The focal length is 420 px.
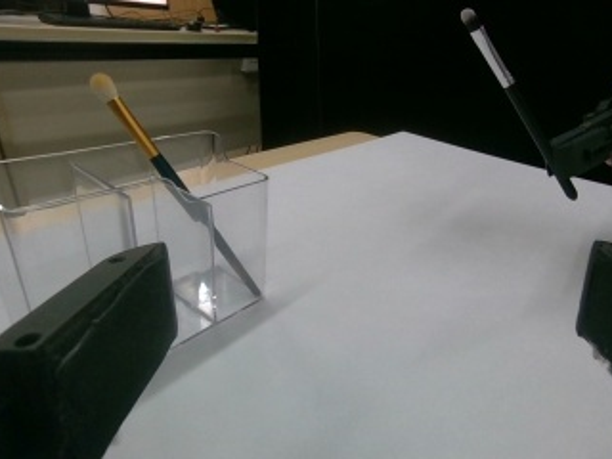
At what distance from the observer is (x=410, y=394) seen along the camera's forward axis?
21.4cm

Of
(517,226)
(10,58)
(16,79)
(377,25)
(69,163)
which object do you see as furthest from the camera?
(377,25)

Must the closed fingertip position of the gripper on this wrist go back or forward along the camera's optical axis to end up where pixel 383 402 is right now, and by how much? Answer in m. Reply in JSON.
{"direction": "forward", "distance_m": 0.097}

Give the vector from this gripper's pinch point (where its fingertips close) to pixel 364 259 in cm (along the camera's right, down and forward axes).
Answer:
(3.0, 1.7, 22.2)

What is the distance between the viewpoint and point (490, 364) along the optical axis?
0.236m

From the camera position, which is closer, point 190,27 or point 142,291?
point 142,291

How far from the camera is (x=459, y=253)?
0.353 meters

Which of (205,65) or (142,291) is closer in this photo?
(142,291)

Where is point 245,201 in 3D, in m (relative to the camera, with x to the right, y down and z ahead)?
(-0.033, -0.015, 0.234)

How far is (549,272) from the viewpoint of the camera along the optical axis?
1.086ft

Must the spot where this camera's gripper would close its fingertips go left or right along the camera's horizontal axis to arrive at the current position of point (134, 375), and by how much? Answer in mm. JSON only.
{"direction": "left", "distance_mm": 46}

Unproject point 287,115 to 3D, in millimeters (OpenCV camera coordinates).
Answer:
(-65, -421, 1541)

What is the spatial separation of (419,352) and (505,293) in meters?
0.105

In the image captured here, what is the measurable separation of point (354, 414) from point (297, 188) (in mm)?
293

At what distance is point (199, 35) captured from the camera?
1.574 metres

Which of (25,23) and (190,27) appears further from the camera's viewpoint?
(190,27)

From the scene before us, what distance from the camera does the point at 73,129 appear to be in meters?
1.408

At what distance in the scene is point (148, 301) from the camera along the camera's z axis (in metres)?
0.076

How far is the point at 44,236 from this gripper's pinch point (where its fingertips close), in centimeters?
12.8

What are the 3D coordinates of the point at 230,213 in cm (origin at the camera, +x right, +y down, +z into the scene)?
(-4.0, -0.9, 22.8)

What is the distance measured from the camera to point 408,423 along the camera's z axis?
19.8cm

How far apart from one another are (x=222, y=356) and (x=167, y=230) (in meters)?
0.079

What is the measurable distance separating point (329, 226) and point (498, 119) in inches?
40.08

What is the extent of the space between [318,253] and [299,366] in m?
0.124

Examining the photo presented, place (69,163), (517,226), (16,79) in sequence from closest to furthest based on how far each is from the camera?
(69,163), (517,226), (16,79)

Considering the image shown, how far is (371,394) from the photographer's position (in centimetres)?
21.3

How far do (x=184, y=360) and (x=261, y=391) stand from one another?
47 mm
